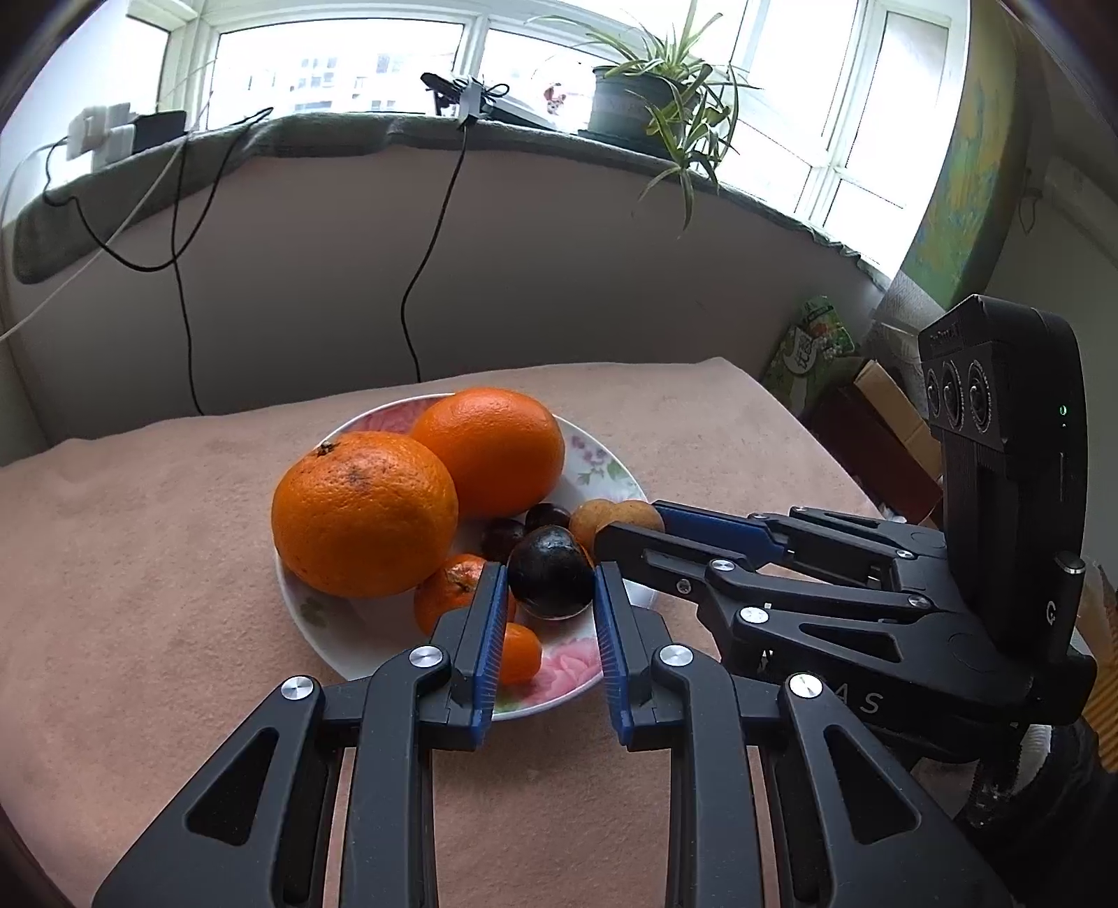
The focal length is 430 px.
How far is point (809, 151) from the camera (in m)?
1.229
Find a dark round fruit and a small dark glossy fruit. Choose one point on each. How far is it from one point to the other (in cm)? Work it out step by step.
Dark round fruit: pixel (502, 534), depth ≈ 19.4 cm
Small dark glossy fruit: pixel (549, 568), depth ≈ 10.9 cm
Offset in the image plane ≈ 2.2 cm
Depth offset = 19.4 − 10.9 = 8.5 cm
Distance = √(offset in the image plane² + depth offset²) = √(2.2² + 8.5²) = 8.8 cm
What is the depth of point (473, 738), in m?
0.066
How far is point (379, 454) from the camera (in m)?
0.135
